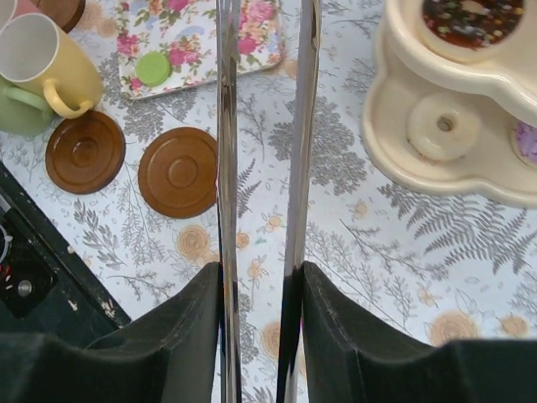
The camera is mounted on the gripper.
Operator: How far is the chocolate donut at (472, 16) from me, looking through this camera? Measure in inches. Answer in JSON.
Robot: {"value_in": 10.1}
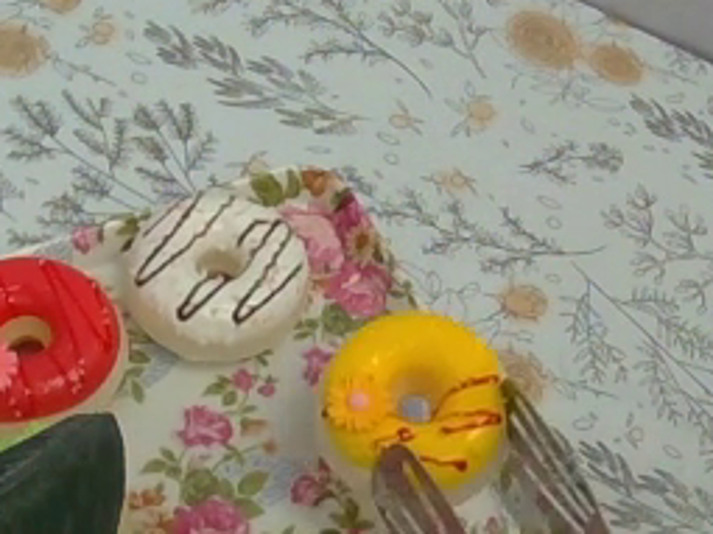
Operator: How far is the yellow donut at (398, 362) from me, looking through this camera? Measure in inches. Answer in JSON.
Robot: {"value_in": 15.0}
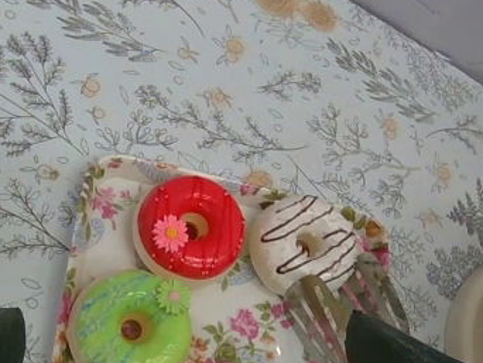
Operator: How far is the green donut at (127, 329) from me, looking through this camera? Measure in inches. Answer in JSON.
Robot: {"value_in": 11.7}
